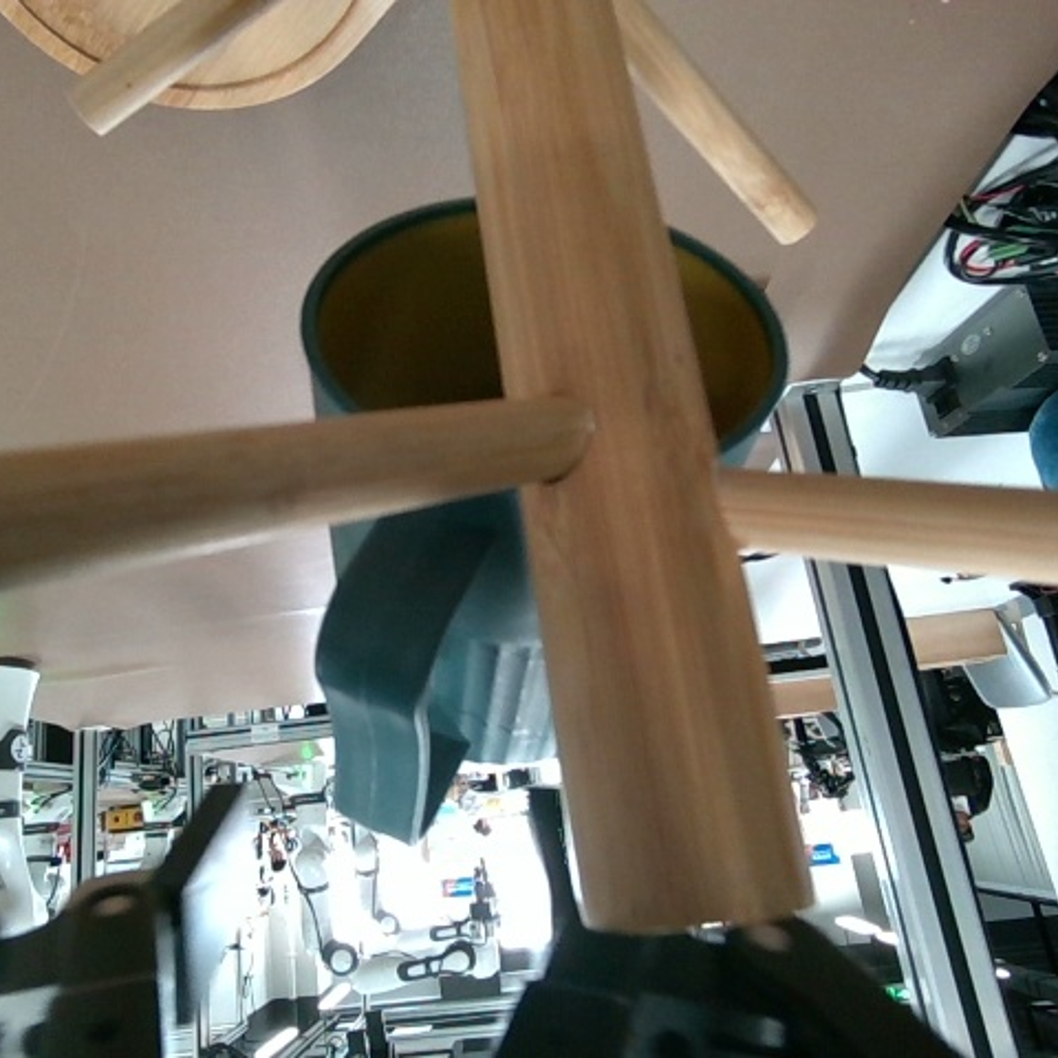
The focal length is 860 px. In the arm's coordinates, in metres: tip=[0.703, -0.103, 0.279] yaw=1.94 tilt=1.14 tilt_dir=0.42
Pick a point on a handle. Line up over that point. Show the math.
Handle: pixel (662, 67)
Where the gripper would land: (379, 826)
Offset right in the picture ≈ 0.072 m
Offset up in the picture ≈ 0.053 m
Picture right, in the arm's axes = (cos(yaw), sin(yaw)) = (cos(1.94), sin(1.94)) = (-0.361, 0.933)
Picture up, in the arm's axes = (-sin(yaw), cos(yaw)) = (-0.933, -0.361)
Move = offset right × picture right + offset up × picture up = 0.072 × (-0.361, 0.933) + 0.053 × (-0.933, -0.361) = (-0.075, 0.048) m
Goal = tip + move = (0.703, -0.103) + (-0.075, 0.048) = (0.628, -0.055) m
Distance to move = √((-0.075)² + 0.048²) = 0.089 m
Lined up already (within 0.02 m)? 0.089 ≥ 0.02, so no
